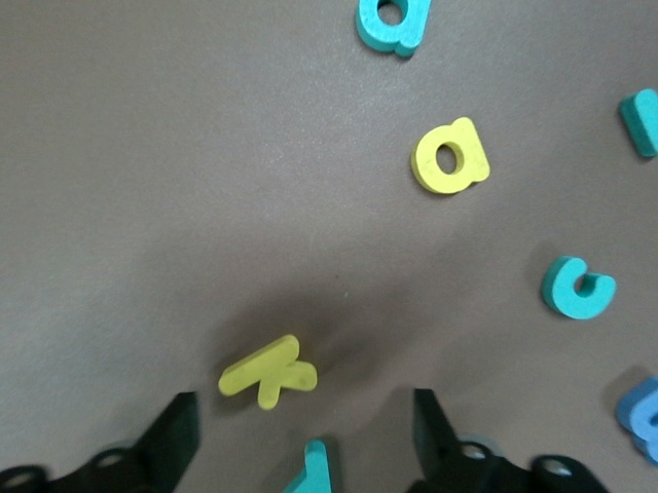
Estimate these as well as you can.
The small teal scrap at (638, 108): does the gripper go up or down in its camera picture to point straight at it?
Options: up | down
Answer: up
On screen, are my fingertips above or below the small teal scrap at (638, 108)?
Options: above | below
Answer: below
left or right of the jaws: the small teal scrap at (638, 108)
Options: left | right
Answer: right
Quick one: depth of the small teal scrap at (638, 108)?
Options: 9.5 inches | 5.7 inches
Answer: 5.7 inches
